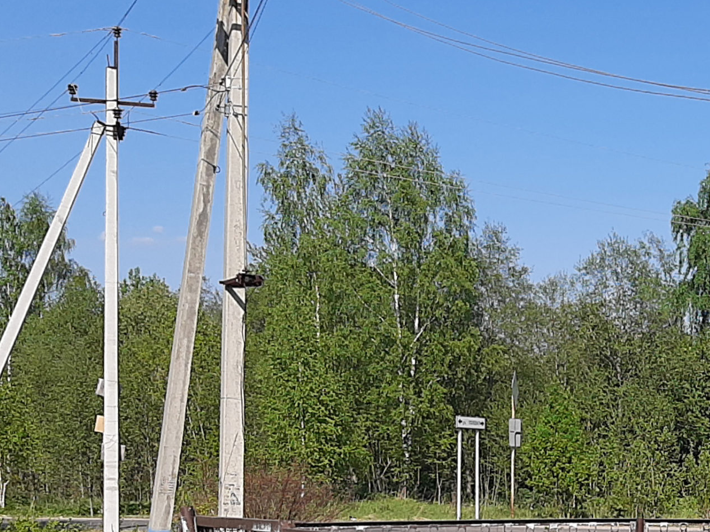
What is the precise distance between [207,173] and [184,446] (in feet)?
62.2

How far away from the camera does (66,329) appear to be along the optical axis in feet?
164

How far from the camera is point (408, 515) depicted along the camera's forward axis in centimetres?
3017

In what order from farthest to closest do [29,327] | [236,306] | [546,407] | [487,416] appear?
[29,327] > [487,416] > [546,407] > [236,306]

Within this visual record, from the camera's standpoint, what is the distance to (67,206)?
1930cm

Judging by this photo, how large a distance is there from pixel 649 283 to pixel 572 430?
1111cm

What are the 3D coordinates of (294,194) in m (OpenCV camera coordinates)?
(-1.91, -2.28, 37.47)

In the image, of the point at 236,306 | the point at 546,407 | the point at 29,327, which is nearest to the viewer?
the point at 236,306

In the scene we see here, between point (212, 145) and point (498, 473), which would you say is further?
point (498, 473)

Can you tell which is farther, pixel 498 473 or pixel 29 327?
pixel 29 327

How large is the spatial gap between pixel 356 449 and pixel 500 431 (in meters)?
4.76

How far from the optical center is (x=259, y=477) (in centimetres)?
1717

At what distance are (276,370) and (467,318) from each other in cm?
676

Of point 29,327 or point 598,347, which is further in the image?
point 29,327

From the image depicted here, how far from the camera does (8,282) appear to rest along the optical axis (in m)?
48.4

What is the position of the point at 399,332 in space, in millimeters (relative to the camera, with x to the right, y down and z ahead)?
(1325, 1955, 34348)

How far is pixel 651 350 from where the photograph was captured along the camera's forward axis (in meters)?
34.3

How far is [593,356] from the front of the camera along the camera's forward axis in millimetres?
35150

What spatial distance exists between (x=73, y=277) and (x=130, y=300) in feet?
47.8

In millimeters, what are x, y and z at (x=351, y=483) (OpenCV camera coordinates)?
(-93, 6380, 34441)

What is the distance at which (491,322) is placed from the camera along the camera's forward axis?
4357 centimetres

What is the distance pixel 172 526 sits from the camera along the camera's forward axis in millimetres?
13495

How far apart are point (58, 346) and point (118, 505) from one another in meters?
31.4
